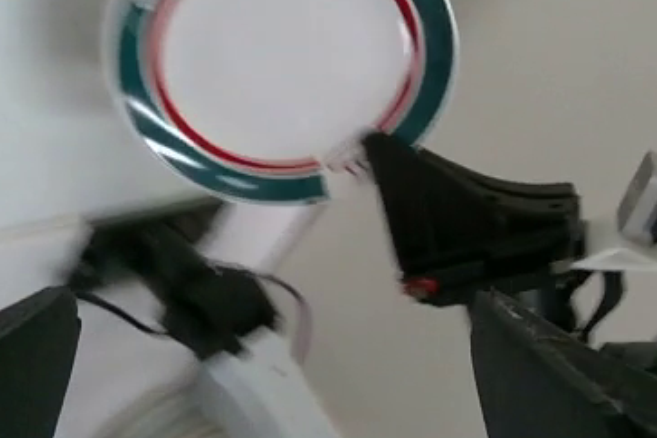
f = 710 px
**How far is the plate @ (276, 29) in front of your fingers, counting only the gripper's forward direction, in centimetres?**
Approximately 22.8 cm.

